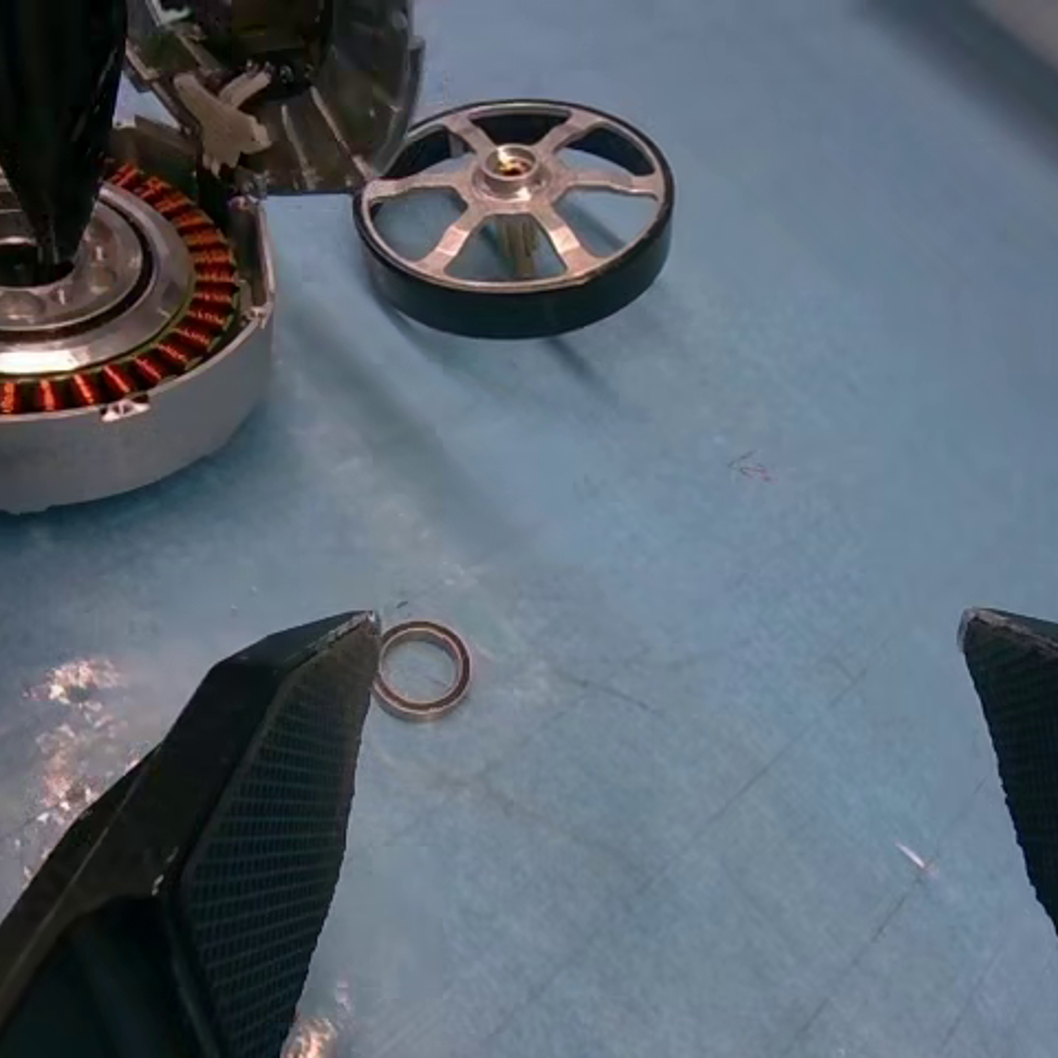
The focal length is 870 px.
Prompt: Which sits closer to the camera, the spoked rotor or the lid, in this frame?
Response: The lid.

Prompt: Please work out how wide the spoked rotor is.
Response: 82 mm.

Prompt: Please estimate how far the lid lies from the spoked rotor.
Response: 67 mm.

